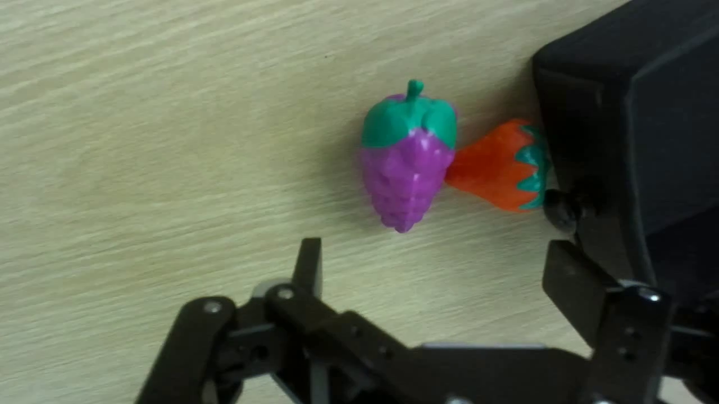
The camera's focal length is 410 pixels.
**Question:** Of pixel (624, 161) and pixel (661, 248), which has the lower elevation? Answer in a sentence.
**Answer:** It's pixel (661, 248).

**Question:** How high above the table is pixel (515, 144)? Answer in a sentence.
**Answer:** It's 36 mm up.

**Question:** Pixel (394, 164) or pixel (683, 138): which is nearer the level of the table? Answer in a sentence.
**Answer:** Pixel (683, 138) is lower.

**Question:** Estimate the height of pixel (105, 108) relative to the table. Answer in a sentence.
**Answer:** It's 0 mm up.

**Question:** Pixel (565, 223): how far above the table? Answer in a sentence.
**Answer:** Its height is 43 mm.

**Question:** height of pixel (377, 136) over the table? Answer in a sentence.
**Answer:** Its height is 34 mm.

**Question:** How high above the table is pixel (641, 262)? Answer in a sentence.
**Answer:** It's 65 mm up.

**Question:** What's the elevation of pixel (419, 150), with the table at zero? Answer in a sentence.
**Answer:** Its height is 45 mm.

